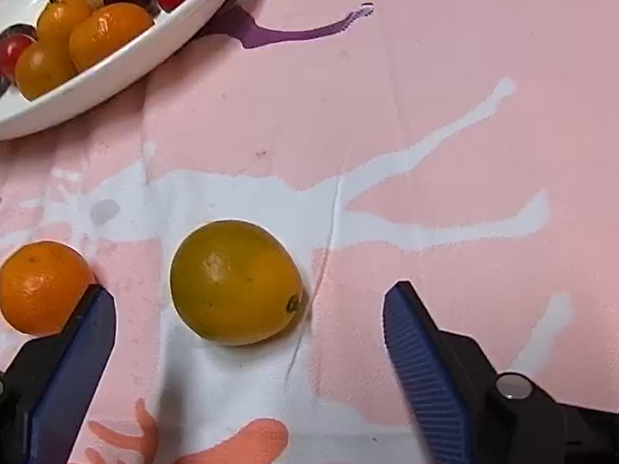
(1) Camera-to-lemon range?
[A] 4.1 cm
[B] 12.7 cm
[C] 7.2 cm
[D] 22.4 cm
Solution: B
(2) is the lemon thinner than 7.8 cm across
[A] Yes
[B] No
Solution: A
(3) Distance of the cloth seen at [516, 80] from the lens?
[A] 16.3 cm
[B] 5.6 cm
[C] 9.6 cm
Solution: A
